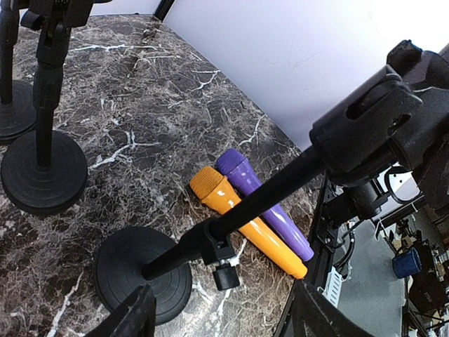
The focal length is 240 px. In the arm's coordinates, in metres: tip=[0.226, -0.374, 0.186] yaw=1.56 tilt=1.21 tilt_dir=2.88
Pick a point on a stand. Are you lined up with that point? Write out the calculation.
Stand: pixel (17, 112)
Where the gripper would land, going straight down: (129, 317)
Offset right in the picture ≈ -0.206 m
Offset up in the picture ≈ 0.181 m
Picture right, in the arm's axes = (cos(yaw), sin(yaw)) = (cos(1.56), sin(1.56)) = (0.011, 1.000)
Picture up, in the arm's axes = (-sin(yaw), cos(yaw)) = (-1.000, 0.011)
Move = offset right × picture right + offset up × picture up = -0.206 × (0.011, 1.000) + 0.181 × (-1.000, 0.011) = (-0.183, -0.204) m
Target = tip + move = (0.226, -0.374) + (-0.183, -0.204) = (0.043, -0.578) m
Length of the move = √((-0.183)² + (-0.204)²) = 0.274 m
Lined up (within 0.02 m)? 0.274 ≥ 0.02, so no
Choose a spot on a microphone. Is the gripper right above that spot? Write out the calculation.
Microphone: pixel (212, 189)
Where the gripper would land, going straight down: (129, 317)
Offset right in the picture ≈ 0.071 m
Offset up in the picture ≈ 0.166 m
Picture right, in the arm's axes = (cos(yaw), sin(yaw)) = (cos(1.56), sin(1.56)) = (0.011, 1.000)
Picture up, in the arm's axes = (-sin(yaw), cos(yaw)) = (-1.000, 0.011)
Move = offset right × picture right + offset up × picture up = 0.071 × (0.011, 1.000) + 0.166 × (-1.000, 0.011) = (-0.165, 0.073) m
Target = tip + move = (0.226, -0.374) + (-0.165, 0.073) = (0.061, -0.301) m
Length of the move = √((-0.165)² + 0.073²) = 0.180 m
Lined up (within 0.02 m)? 0.180 ≥ 0.02, so no
